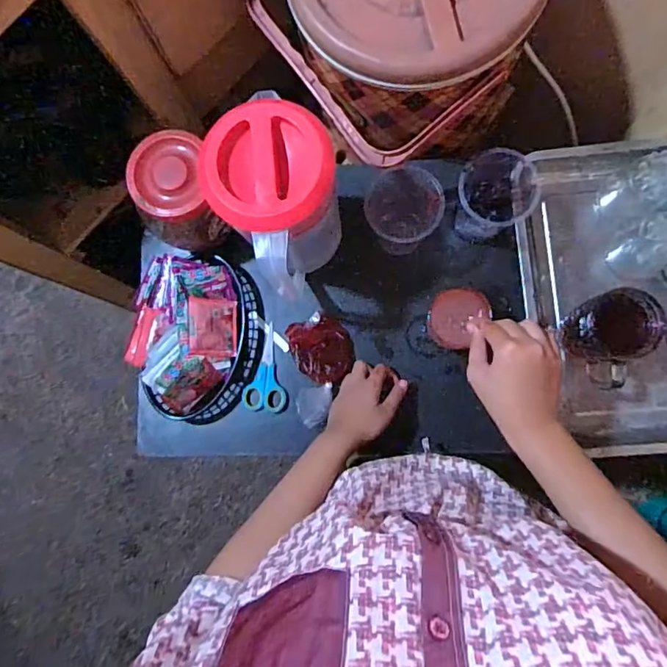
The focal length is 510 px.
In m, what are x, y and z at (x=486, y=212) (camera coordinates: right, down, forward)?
(0.193, -0.153, 0.638)

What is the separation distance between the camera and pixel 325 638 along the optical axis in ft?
0.896

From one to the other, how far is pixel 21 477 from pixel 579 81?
5.379 feet

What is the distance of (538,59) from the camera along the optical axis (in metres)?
0.776

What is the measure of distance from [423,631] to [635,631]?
11.3 cm

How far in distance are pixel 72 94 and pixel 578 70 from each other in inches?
29.17

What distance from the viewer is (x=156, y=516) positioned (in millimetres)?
1381

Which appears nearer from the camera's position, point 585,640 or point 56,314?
point 585,640

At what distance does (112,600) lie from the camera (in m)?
1.358

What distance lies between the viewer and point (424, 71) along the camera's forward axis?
50.4 centimetres

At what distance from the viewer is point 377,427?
0.586 metres

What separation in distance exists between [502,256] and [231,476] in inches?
41.53

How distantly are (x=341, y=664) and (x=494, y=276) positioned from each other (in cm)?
50.1

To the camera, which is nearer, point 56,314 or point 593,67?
point 593,67

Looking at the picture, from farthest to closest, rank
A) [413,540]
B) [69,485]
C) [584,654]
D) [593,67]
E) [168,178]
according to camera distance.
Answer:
[69,485] → [593,67] → [168,178] → [413,540] → [584,654]

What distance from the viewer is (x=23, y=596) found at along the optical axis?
139.0cm

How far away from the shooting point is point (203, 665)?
29.2 cm

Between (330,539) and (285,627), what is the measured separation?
7.0 centimetres

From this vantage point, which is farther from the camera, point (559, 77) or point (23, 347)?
point (23, 347)

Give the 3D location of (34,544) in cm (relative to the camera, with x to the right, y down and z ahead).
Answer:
(-84.1, 59.5, 142.3)

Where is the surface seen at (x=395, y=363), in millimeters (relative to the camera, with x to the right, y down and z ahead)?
(83, 41, 673)

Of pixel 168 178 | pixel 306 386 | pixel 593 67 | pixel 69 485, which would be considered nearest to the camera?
pixel 168 178

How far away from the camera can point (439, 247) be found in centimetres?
67.4
